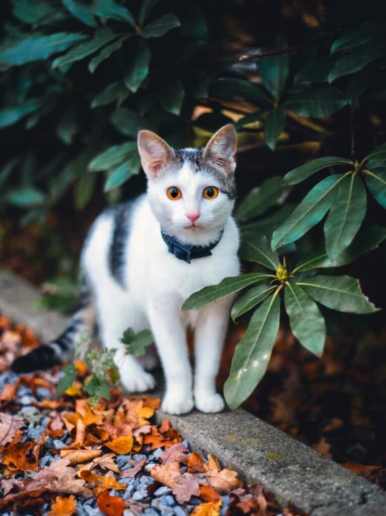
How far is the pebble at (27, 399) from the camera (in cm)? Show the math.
Edges: (19, 400), (36, 400)
Physical size ~ 2.0 cm
Size in pixels = 36 - 19 = 17 px
Focal length ~ 730 px
Distance from the camera = focal length * physical size / size in pixels = 730 * 2.0 / 17 = 85.9 cm
